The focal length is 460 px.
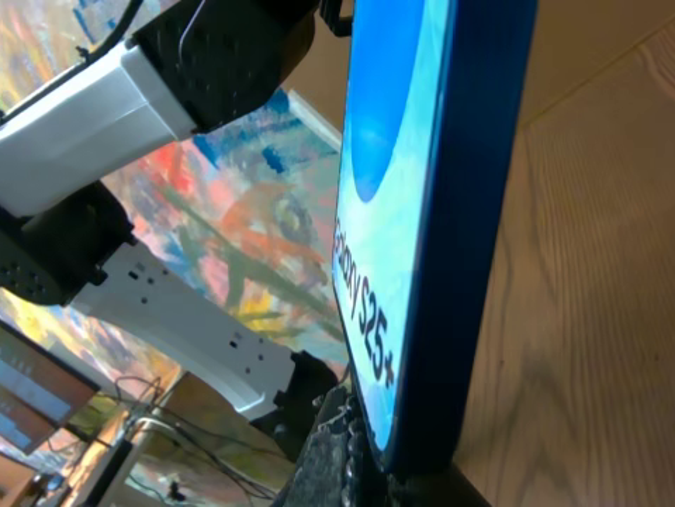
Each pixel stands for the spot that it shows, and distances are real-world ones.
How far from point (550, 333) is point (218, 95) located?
1.259 ft

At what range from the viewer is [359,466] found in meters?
0.068

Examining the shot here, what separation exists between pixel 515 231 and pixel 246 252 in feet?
2.562

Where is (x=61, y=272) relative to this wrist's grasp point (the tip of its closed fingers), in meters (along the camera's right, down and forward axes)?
(-0.206, -0.020, 0.247)

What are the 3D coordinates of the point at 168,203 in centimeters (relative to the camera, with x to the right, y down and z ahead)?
(-42.9, -12.7, 118.1)

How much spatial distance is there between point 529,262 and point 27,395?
192.5cm

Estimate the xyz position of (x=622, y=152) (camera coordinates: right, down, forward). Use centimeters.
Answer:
(34.3, -12.1, 53.0)

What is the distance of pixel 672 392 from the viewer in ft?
1.047

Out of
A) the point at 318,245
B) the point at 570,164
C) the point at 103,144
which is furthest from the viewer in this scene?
the point at 318,245

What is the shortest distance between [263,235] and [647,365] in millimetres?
933

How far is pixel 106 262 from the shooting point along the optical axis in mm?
373

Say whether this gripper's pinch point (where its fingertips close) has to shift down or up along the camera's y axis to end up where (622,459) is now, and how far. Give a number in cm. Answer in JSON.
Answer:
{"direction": "down", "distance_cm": 11.5}

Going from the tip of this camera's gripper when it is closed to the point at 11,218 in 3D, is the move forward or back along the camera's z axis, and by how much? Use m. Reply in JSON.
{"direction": "forward", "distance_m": 0.225}

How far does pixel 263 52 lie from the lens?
0.208 meters

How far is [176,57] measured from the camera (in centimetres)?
22.1

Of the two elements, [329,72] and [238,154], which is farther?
[238,154]

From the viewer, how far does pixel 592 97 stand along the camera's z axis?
26.02 inches

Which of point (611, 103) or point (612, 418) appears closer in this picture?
point (612, 418)

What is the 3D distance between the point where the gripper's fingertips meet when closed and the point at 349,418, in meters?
0.012

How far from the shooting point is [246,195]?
1.093 meters

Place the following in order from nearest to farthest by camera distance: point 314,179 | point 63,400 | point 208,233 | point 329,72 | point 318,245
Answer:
point 329,72 → point 314,179 → point 318,245 → point 208,233 → point 63,400

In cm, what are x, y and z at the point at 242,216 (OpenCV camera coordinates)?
(-23.2, -9.2, 113.9)

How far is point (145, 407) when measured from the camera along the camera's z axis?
156.7cm

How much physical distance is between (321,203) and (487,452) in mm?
718

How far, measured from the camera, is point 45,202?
0.310 m

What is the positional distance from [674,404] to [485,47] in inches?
14.79

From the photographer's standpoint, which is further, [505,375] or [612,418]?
[505,375]
